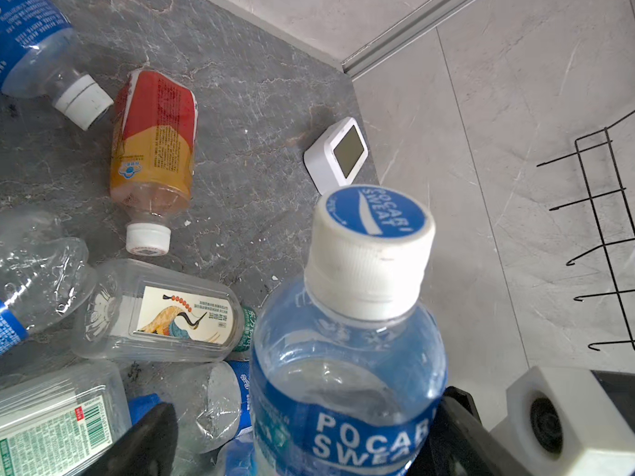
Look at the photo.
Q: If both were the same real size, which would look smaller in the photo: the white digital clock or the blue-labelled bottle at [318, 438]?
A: The white digital clock.
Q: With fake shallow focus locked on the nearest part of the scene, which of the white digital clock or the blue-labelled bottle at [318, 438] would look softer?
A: The white digital clock.
